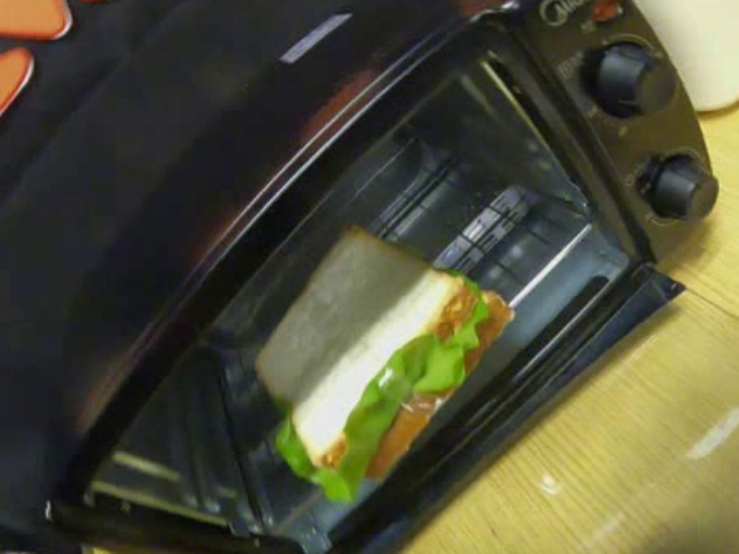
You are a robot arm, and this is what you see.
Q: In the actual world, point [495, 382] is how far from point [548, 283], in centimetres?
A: Around 6.8 cm, point to point.
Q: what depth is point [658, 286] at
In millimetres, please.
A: The camera is 243 mm from point [658, 286].
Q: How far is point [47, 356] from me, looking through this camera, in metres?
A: Looks like 0.662 m.
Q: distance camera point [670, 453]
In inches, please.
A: 8.3 in or so.
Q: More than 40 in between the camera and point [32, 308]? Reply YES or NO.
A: NO.
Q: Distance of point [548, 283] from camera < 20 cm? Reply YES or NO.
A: NO.
